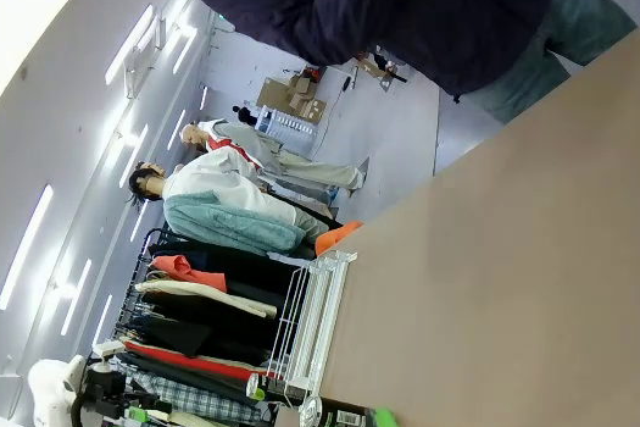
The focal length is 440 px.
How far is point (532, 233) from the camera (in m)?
0.455
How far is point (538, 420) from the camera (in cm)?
36.0
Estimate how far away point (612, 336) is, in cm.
30.3
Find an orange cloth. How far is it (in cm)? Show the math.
Pixel: (177, 266)
Edges: (156, 257), (225, 288)
Apparent span = sqrt((225 - 156)^2 + (288 - 257)^2) = 76 px
True span: about 34.5 cm
Distance = focal length * true span / apparent span = 440 * 34.5 / 76 = 199.7 cm
